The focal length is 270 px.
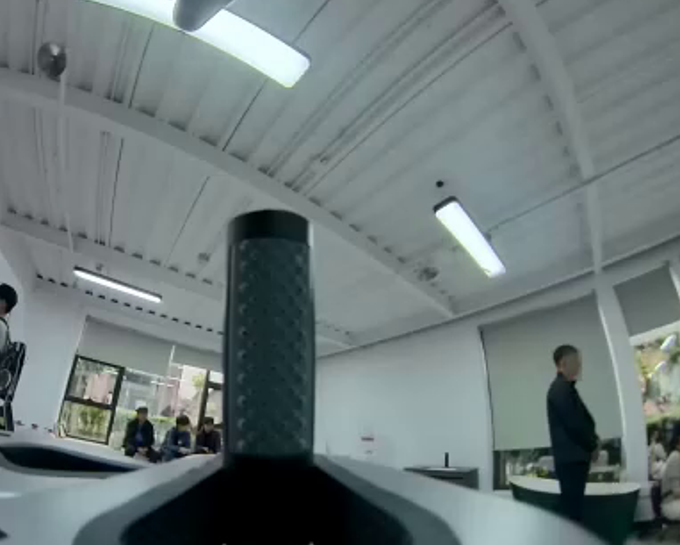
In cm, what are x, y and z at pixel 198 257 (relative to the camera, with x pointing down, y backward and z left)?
(-21.3, -278.4, 157.9)

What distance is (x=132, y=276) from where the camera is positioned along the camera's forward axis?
3.032m

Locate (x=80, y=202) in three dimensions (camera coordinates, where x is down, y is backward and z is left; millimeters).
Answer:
(-809, -1857, 2412)

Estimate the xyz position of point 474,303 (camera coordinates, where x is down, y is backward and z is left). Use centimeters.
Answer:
(36.1, -348.8, -176.6)

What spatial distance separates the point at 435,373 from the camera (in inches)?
144.16

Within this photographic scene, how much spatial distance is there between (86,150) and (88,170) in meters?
0.219

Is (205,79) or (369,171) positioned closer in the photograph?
(205,79)

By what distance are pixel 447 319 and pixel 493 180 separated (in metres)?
2.157

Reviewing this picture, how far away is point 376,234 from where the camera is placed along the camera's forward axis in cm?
260.5

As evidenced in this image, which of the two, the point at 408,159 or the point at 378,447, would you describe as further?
the point at 378,447

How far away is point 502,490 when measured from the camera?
96.04 inches

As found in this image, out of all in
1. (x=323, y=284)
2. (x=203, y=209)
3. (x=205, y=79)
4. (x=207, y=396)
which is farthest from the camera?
(x=207, y=396)

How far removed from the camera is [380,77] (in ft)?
4.813

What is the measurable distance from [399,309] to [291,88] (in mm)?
3105

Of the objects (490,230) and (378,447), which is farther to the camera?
(378,447)

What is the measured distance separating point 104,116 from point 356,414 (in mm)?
4787

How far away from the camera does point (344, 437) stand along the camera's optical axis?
13.292ft

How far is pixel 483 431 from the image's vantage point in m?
2.905

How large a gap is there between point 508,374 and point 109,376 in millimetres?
6038

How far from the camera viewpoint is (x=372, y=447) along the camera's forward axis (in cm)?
342.7

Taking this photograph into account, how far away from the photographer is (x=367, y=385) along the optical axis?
4.259 meters

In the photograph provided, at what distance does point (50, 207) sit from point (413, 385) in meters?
5.092

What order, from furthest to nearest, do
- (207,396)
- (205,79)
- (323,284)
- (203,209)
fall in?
1. (207,396)
2. (323,284)
3. (203,209)
4. (205,79)
